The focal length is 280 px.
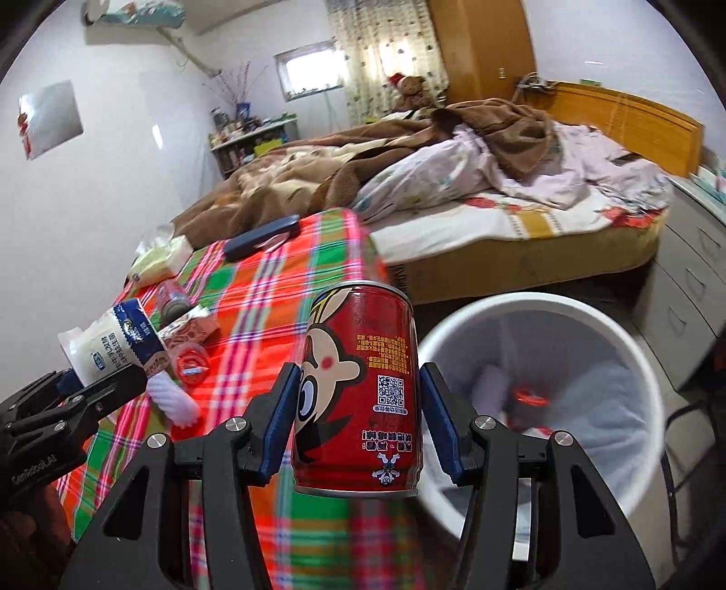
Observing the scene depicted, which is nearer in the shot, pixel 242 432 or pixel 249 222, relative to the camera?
pixel 242 432

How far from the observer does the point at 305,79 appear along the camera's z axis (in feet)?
6.61

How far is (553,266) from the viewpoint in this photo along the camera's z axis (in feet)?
1.91

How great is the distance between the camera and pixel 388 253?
0.61 meters

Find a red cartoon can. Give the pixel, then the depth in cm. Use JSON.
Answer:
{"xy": [359, 386], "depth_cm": 9.0}

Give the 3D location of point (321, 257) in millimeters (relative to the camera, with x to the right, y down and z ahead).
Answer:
(-50, -61, 393)

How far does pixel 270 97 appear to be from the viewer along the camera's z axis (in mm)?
2079

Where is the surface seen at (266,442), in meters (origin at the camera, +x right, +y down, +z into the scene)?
(-0.026, 0.041, 0.071)

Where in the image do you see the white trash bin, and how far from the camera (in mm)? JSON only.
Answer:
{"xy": [567, 318], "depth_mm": 224}

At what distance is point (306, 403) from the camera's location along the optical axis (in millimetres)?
93

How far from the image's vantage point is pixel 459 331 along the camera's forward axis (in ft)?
0.79

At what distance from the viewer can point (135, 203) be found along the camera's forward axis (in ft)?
3.95

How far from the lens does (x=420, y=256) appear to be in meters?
0.59

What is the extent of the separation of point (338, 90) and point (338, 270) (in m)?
2.58

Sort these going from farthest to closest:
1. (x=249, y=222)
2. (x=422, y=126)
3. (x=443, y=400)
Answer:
(x=422, y=126), (x=249, y=222), (x=443, y=400)

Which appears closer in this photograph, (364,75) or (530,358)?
(530,358)

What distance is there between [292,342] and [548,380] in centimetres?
29.0

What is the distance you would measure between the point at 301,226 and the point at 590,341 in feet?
1.54

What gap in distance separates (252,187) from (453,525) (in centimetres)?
96.9
